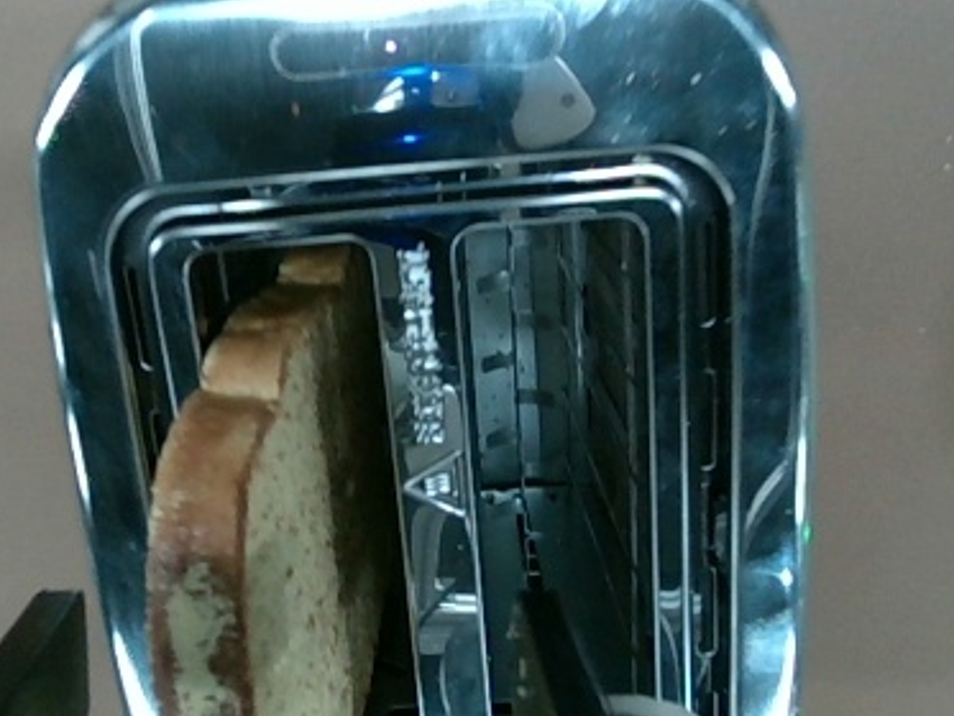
Q: If a bug swapped left and right in a detector, which object would it wrongly call the right one, the bread slice located at [269, 520] or the toaster located at [538, 106]?
A: The bread slice
Q: After the wrist spins the camera half a turn around its viewing axis, where would the toaster located at [538, 106] be relative to the bread slice located at [269, 520]: left or right?
A: Left
Q: Reading the image line by line, starting at the top like a page of text, which of the toaster located at [538, 106] or the bread slice located at [269, 520] comes later?
A: The bread slice
